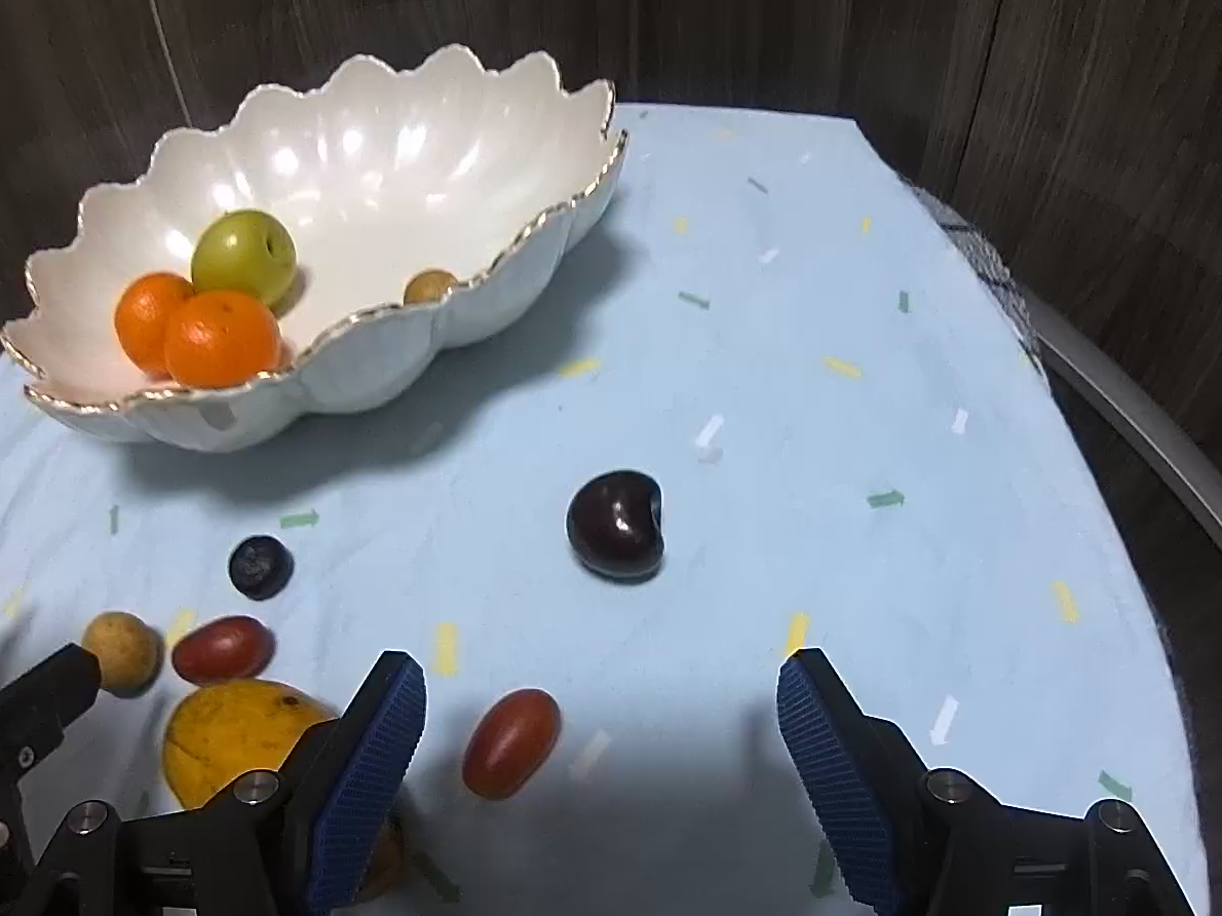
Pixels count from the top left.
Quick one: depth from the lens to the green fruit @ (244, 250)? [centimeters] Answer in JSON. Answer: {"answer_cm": 21.6}
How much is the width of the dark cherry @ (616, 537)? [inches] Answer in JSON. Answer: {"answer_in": 1.0}
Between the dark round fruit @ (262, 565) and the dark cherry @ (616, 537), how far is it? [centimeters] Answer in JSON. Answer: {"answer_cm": 10.9}
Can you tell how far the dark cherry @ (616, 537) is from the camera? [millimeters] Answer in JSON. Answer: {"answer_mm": 167}
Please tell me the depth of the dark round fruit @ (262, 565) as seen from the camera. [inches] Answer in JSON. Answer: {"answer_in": 6.9}
